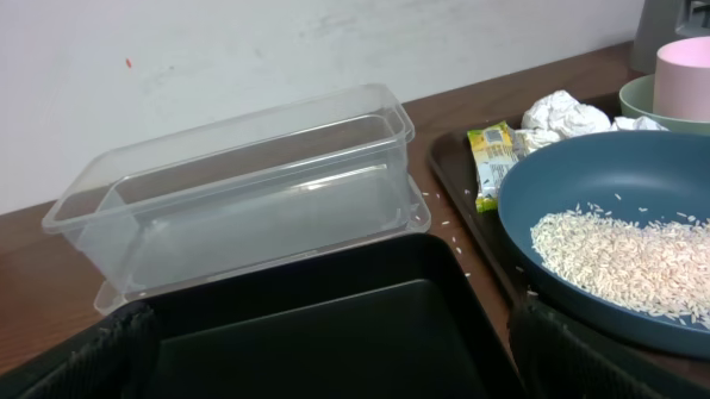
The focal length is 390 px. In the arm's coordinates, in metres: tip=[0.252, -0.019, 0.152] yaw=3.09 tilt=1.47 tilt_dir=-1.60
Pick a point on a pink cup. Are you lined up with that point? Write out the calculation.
Pink cup: at (682, 76)
Spot straight below the gripper: below the picture
Gap right in the picture: about 0.284 m
Gap up in the picture: about 0.258 m
Picture right, in the arm's axes = (cos(yaw), sin(yaw)) = (cos(3.09), sin(3.09)) = (-0.999, 0.052)
Picture up, in the arm's axes = (-sin(yaw), cos(yaw)) = (-0.052, -0.999)
Move = gap right * picture right + gap up * picture up = 0.284 * (-0.999, 0.052) + 0.258 * (-0.052, -0.999) = (-0.297, -0.243) m
Goal = tip + move = (0.252, -0.019) + (-0.297, -0.243) = (-0.045, -0.262) m
Distance to move = sqrt((-0.297)^2 + (-0.243)^2) = 0.384 m
Lined up (within 0.02 m)? 0.384 >= 0.02, so no
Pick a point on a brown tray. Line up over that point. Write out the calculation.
Brown tray: at (449, 156)
Spot straight below the gripper: below the picture
Gap right in the picture: about 0.108 m
Gap up in the picture: about 0.343 m
Picture right, in the arm's axes = (cos(yaw), sin(yaw)) = (cos(3.09), sin(3.09)) = (-0.999, 0.052)
Picture up, in the arm's axes = (-sin(yaw), cos(yaw)) = (-0.052, -0.999)
Move = gap right * picture right + gap up * picture up = 0.108 * (-0.999, 0.052) + 0.343 * (-0.052, -0.999) = (-0.126, -0.337) m
Goal = tip + move = (0.252, -0.019) + (-0.126, -0.337) = (0.126, -0.356) m
Distance to move = sqrt((-0.126)^2 + (-0.337)^2) = 0.360 m
Lined up before the move (within 0.02 m)? 0.360 >= 0.02, so no
